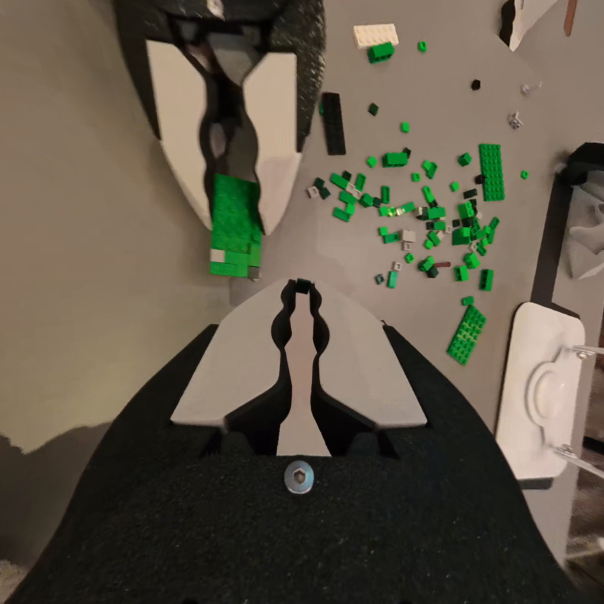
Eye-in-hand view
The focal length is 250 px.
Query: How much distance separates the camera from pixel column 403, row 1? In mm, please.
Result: About 247 millimetres
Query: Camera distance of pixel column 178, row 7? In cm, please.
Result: About 11.0 centimetres
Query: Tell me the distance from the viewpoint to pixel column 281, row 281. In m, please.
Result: About 0.121 metres
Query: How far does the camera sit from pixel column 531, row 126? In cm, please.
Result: About 32.6 centimetres
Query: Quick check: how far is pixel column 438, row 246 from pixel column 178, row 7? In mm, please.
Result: About 268 millimetres
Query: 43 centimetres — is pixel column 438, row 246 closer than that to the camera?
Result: Yes
